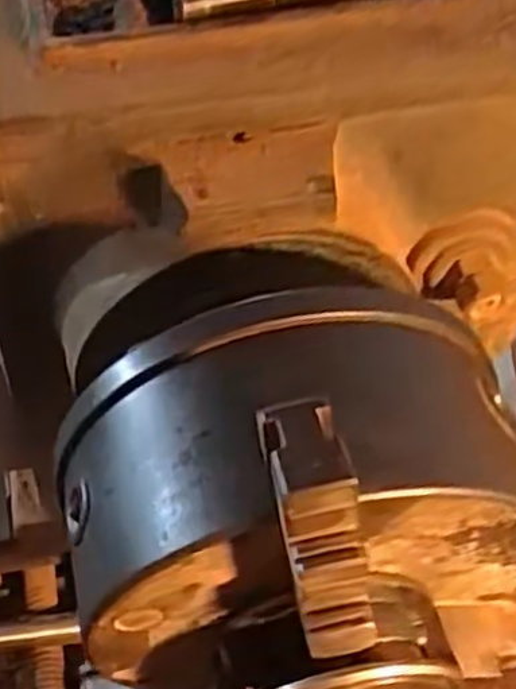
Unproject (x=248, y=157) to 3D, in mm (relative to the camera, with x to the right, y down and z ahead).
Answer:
(-6, -81, 374)

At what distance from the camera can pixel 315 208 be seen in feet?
1.189

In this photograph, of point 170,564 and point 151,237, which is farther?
point 151,237

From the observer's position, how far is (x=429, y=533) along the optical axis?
29.9cm

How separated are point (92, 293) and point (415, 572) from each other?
0.613ft

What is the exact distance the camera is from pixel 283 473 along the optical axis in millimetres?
240

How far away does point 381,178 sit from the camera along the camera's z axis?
43.2 centimetres

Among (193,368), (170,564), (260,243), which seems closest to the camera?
(170,564)

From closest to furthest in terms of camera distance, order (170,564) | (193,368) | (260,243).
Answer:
(170,564), (193,368), (260,243)

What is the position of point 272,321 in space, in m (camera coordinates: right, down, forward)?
(0.005, -0.008, 0.310)

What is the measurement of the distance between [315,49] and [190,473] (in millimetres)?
212

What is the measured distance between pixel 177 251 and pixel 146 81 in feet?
0.261

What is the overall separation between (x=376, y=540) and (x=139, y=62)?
23.1cm

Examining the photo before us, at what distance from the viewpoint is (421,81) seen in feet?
1.298

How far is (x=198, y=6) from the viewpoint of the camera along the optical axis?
1.273 ft

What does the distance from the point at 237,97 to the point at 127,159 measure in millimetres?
55

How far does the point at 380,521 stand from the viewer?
285 millimetres

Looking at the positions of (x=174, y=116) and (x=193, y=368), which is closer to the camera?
(x=193, y=368)

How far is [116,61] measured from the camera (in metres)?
0.377

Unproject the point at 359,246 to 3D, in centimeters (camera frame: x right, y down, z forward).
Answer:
(4.2, -4.2, 37.4)

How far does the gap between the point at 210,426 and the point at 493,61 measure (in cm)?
22.2

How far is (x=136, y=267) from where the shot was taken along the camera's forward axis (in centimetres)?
36.7

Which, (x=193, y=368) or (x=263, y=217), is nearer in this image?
(x=193, y=368)
